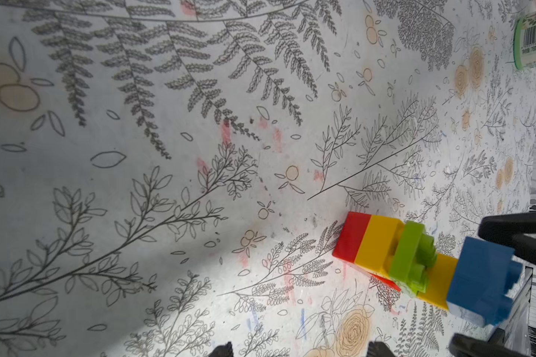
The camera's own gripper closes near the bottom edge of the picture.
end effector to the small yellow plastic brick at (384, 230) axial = 0.06 metres
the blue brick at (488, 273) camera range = 0.11 metres
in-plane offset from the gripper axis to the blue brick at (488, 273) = right 0.09 metres; up 0.01 metres
